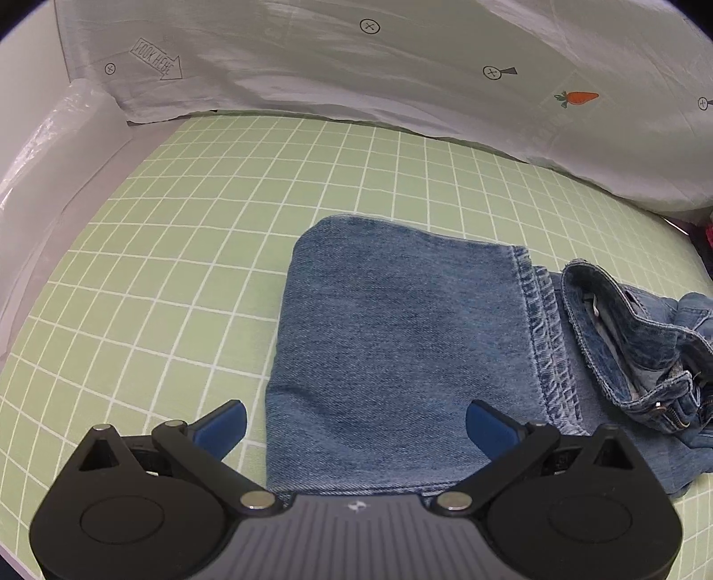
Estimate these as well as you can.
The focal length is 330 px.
Q: From the camera's point of view, which is nearer: the green grid mat @ [187, 250] or the surface at [426, 544]?
A: the surface at [426, 544]
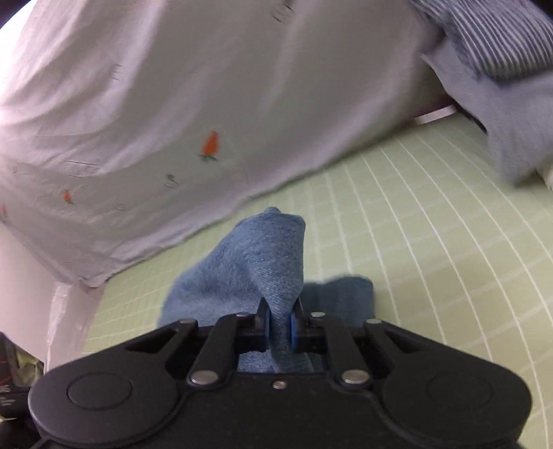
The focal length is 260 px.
Q: From the camera's point of view, which is nearer: the surface at [359, 216] or the surface at [230, 124]?
A: the surface at [359, 216]
